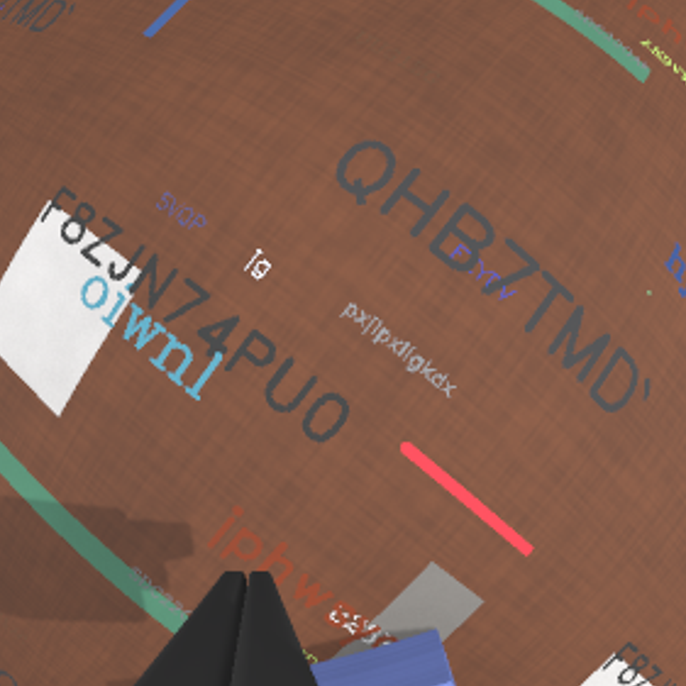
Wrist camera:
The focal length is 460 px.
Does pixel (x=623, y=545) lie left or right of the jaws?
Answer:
right
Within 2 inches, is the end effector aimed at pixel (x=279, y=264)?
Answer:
No
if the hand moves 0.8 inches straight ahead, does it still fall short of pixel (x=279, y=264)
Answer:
Yes
